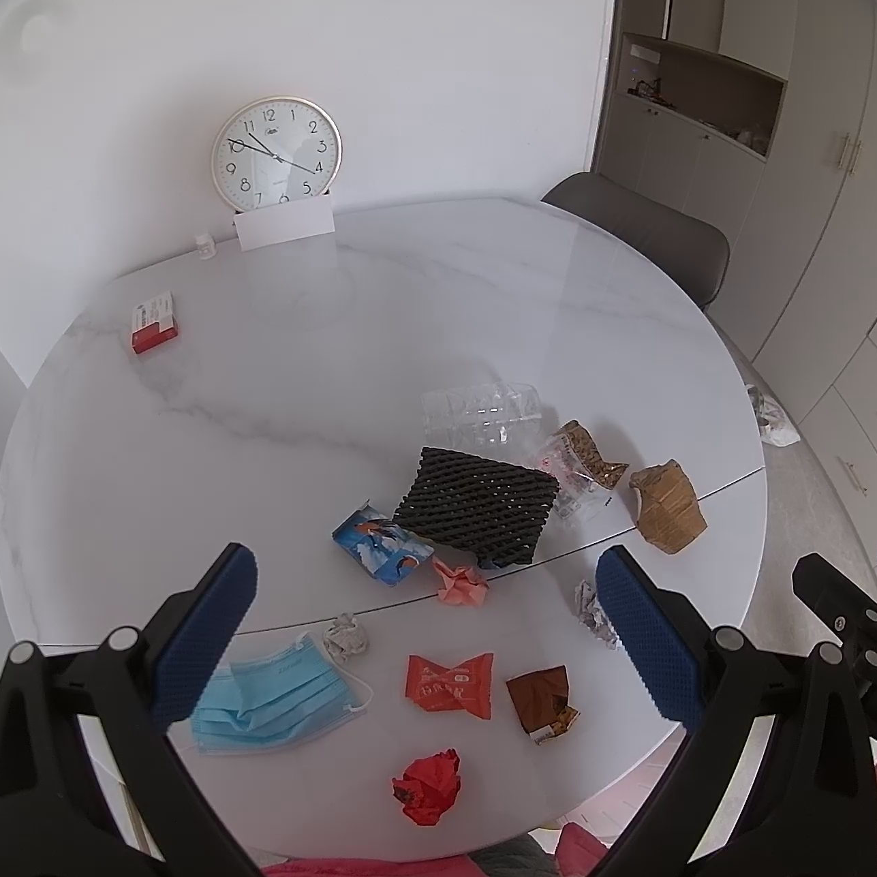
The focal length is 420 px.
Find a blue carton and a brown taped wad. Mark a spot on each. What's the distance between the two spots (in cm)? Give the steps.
Blue carton: pixel (381, 544), depth ≈ 35.1 cm
Brown taped wad: pixel (667, 508), depth ≈ 34.5 cm
Gap in the image plane ≈ 26.6 cm
Depth gap = 35.1 - 34.5 = 0.6 cm
Total distance = √(gap in the image plane² + depth gap²) = √(26.6² + 0.6²) = 26.6 cm
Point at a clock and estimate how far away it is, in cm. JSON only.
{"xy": [275, 153], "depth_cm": 61.5}
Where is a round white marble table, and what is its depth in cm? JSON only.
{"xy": [298, 349], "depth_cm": 53.7}
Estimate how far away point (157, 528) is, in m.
0.383
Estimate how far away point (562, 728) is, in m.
0.266
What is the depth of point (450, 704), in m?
0.283
